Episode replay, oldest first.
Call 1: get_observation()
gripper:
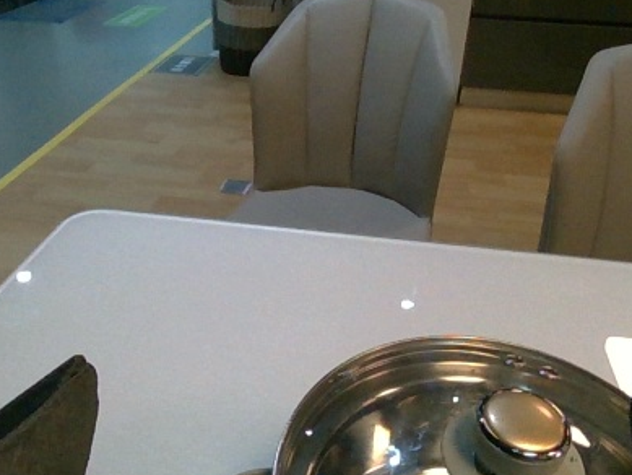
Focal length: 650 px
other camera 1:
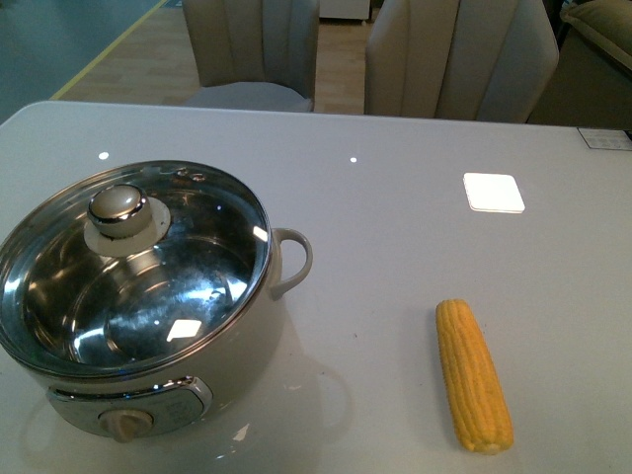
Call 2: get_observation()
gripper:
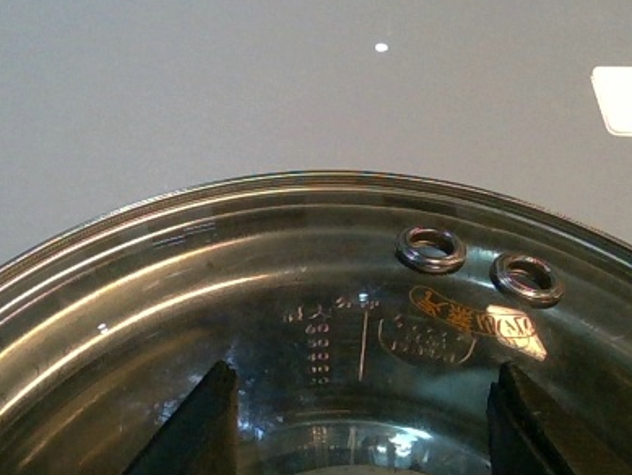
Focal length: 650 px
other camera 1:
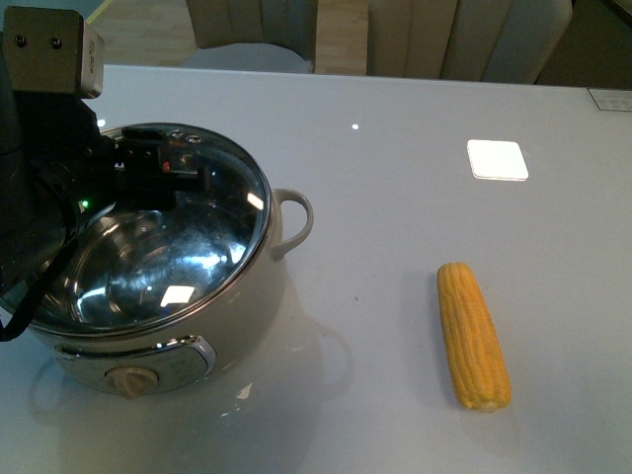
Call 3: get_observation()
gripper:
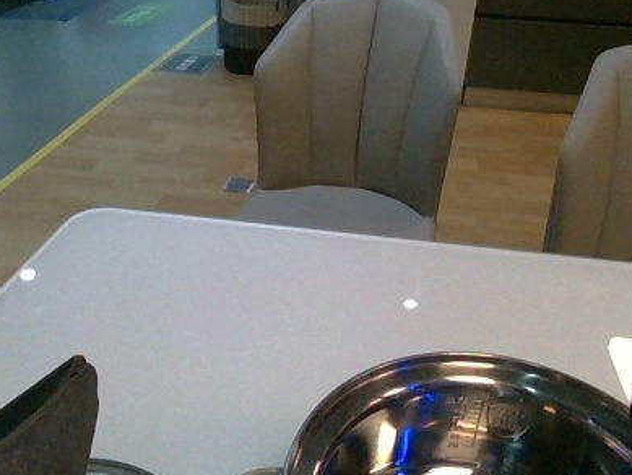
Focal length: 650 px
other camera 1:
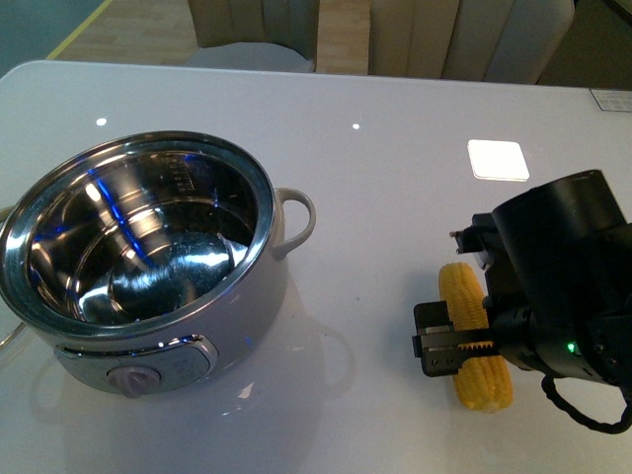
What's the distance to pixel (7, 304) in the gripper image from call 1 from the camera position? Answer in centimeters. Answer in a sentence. The range from the camera to pixel (7, 304) in the gripper image from call 1 is 70 cm.
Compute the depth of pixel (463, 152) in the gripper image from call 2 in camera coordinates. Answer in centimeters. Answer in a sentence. Pixel (463, 152) in the gripper image from call 2 is at a depth of 40 cm.
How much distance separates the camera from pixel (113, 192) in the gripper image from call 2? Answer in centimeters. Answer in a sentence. The picture puts pixel (113, 192) in the gripper image from call 2 at a depth of 38 cm.
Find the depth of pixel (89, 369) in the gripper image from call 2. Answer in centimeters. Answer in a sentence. The camera is separated from pixel (89, 369) in the gripper image from call 2 by 15 cm.
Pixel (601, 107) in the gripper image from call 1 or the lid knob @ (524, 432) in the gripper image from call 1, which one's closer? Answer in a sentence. Between pixel (601, 107) in the gripper image from call 1 and the lid knob @ (524, 432) in the gripper image from call 1, the nearer to the camera turns out to be the lid knob @ (524, 432) in the gripper image from call 1.
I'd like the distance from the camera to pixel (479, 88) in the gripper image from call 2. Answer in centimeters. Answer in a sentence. Pixel (479, 88) in the gripper image from call 2 has a depth from the camera of 43 cm.
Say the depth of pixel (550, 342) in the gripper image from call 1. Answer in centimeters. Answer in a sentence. Pixel (550, 342) in the gripper image from call 1 has a depth from the camera of 68 cm.
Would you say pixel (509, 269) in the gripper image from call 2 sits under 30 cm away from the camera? yes
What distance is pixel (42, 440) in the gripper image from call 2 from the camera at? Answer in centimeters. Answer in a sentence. By my estimate, pixel (42, 440) in the gripper image from call 2 is 15 cm from the camera.
